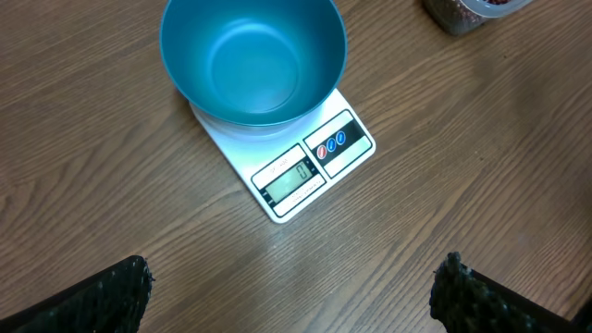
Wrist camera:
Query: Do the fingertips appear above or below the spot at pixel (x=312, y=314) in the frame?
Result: Above.
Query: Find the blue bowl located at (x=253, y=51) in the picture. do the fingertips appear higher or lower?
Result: Lower.
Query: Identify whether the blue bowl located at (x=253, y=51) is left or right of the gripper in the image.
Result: Left.
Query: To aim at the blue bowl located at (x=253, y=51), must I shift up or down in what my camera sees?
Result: Up.
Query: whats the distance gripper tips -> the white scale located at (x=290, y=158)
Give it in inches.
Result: Approx. 10 inches.
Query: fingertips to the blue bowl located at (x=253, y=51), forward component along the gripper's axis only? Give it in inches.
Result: Approx. 11 inches.
